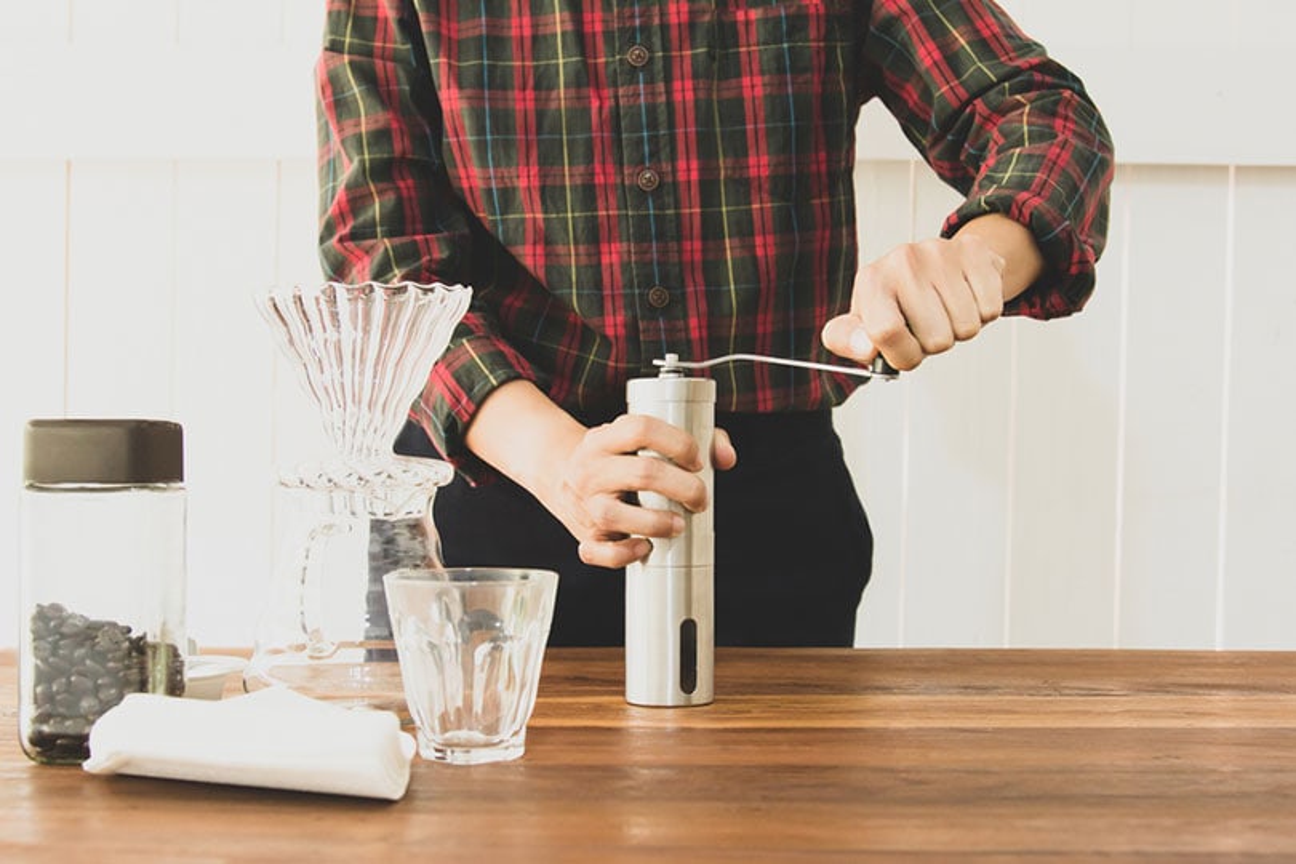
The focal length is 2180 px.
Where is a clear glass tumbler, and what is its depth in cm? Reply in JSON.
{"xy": [471, 656], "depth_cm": 107.6}
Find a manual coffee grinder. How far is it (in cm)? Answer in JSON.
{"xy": [684, 556], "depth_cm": 122.9}
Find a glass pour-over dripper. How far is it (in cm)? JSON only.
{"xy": [351, 484], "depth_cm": 116.4}
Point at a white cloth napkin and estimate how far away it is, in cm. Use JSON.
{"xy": [256, 743], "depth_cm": 99.4}
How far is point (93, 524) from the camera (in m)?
1.066
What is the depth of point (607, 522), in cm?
123.0
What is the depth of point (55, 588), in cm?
106.6
